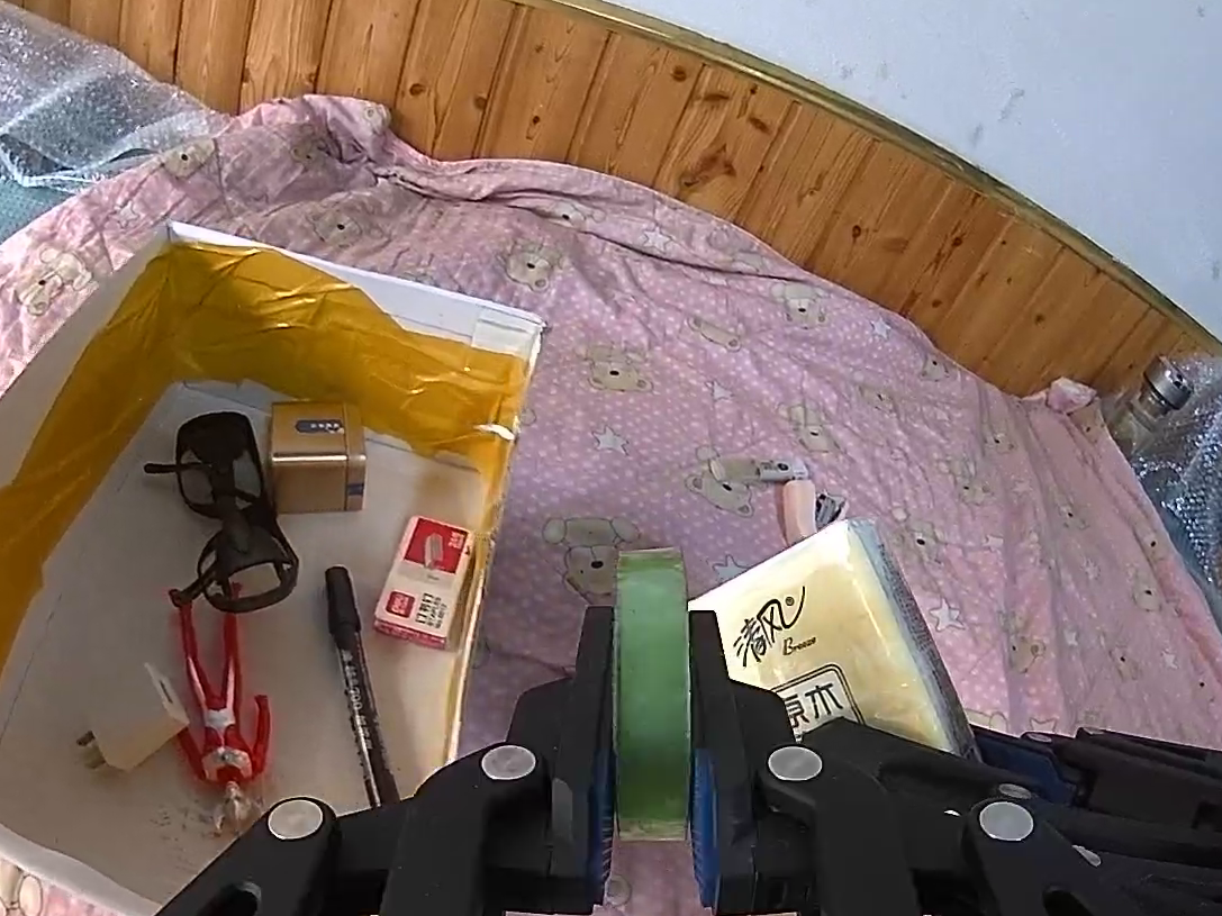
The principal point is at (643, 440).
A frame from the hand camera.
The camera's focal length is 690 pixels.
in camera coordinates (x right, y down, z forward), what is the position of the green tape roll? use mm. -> (1, 33, 92)
